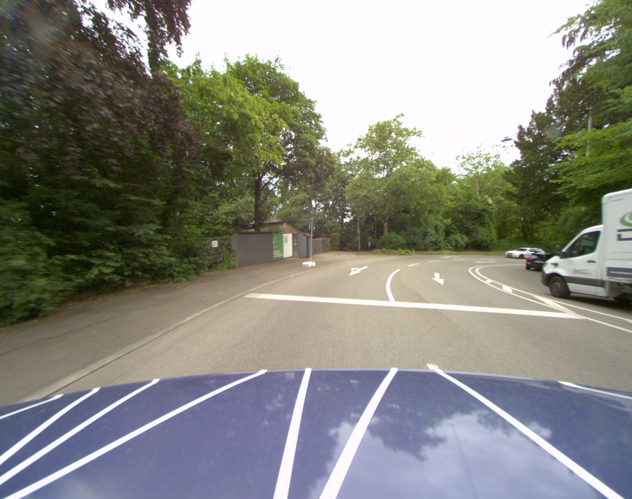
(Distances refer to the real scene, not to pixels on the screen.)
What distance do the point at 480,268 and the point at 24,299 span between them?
83.8 feet

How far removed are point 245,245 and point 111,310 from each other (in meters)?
8.86

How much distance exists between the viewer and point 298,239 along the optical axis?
69.8 feet

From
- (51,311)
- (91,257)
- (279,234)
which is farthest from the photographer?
(279,234)

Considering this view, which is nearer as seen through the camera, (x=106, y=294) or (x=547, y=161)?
(x=106, y=294)

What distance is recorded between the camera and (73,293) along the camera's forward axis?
491 centimetres

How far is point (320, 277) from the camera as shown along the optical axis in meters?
12.3

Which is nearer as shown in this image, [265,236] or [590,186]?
[590,186]

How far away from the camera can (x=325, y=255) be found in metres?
28.5

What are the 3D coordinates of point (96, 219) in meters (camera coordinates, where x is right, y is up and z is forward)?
(-5.00, 0.69, 5.62)

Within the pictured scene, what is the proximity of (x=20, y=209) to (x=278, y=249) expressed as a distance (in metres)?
13.7

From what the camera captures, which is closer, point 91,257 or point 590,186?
point 91,257

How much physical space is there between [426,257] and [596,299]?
75.2 feet

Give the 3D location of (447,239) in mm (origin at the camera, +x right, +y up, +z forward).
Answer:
(19892, 1610, 39107)

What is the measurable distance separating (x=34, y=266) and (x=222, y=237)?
9385 mm

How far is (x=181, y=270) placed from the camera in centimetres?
942

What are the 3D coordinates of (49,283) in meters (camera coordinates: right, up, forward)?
(-5.45, -0.70, 5.07)

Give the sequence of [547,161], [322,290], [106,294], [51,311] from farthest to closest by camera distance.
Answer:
1. [547,161]
2. [322,290]
3. [106,294]
4. [51,311]

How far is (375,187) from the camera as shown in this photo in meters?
28.0

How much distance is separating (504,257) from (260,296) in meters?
39.1

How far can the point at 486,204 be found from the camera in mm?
36340

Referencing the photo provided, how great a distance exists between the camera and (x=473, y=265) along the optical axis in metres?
23.9

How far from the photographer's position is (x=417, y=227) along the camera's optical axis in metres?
32.1
